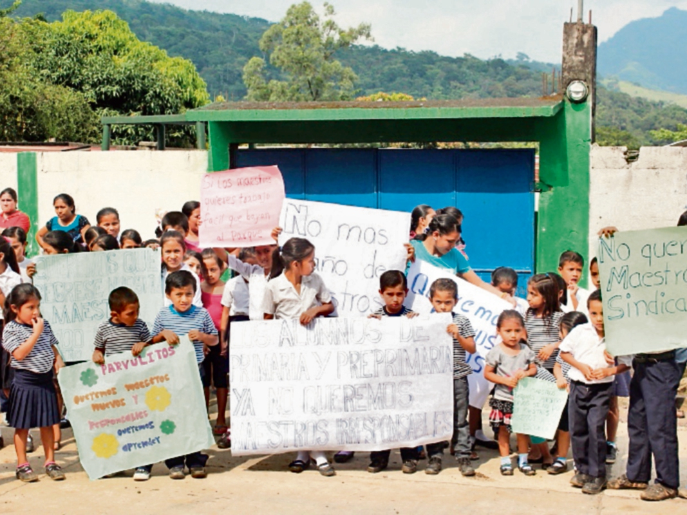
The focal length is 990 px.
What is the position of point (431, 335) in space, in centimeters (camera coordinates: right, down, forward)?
(59, 53, 675)

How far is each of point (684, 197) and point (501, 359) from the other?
164 inches

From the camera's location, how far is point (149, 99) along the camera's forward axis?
114ft

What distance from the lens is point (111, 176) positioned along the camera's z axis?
1173 cm

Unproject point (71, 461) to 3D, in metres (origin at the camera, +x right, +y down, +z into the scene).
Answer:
(-1.97, 1.48, 7.18)

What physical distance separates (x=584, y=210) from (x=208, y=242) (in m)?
4.40

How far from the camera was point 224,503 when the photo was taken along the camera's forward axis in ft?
19.8

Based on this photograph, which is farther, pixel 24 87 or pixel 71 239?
pixel 24 87

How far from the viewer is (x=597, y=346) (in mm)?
6291

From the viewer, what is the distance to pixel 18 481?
658 centimetres

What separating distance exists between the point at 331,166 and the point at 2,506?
6.15 metres

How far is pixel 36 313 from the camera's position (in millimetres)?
6615

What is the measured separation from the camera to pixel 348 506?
19.6 feet

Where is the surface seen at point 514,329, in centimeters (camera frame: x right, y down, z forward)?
(115, 49, 670)

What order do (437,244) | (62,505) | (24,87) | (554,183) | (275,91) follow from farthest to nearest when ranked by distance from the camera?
(275,91)
(24,87)
(554,183)
(437,244)
(62,505)

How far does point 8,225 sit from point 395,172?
4.18m

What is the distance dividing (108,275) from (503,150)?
483cm

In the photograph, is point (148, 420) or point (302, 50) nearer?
point (148, 420)

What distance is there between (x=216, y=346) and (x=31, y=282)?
5.50 feet

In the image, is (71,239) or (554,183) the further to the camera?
(554,183)

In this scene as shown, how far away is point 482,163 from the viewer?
430 inches

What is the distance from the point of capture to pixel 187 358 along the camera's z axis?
6673 mm

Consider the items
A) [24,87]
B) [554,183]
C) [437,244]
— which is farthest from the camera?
[24,87]
